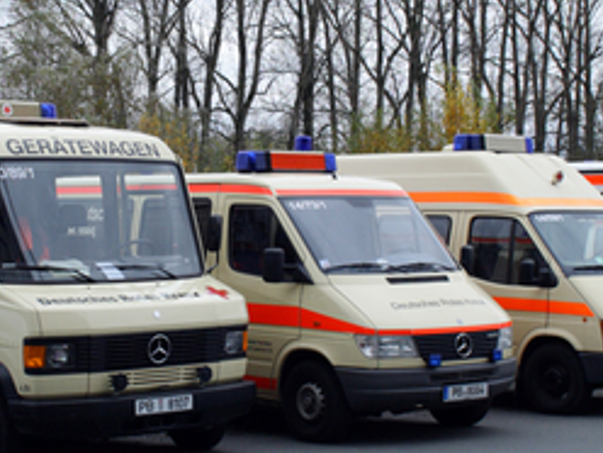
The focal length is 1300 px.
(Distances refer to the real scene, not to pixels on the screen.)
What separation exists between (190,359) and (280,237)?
7.85ft

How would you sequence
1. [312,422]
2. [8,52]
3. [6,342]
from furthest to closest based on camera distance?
[8,52]
[312,422]
[6,342]

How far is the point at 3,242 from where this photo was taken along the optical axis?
32.6ft

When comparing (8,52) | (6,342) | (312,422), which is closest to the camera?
(6,342)

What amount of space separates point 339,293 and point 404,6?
33.3 meters

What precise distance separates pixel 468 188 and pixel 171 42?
90.5ft

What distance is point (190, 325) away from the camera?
10271 millimetres

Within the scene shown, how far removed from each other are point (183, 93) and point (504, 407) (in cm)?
2821

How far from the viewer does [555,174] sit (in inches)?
597

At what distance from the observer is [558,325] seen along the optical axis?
1411 cm

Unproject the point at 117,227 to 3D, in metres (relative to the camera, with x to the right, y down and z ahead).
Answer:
(-1.51, 0.01, 10.60)

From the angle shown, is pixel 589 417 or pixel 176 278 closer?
pixel 176 278

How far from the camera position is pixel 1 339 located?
9683 mm

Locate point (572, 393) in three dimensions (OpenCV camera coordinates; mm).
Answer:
(2836, 1751, 14008)

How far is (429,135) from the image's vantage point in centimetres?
3812

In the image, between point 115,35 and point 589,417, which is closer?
point 589,417

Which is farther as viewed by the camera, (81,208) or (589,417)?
(589,417)

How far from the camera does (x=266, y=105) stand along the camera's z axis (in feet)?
142

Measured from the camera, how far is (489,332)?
12.2 metres

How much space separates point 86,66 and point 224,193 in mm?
22704

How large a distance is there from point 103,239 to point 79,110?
78.0 feet

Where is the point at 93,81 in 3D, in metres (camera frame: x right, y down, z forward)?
(-5.65, -3.94, 34.88)

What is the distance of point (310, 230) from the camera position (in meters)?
12.4
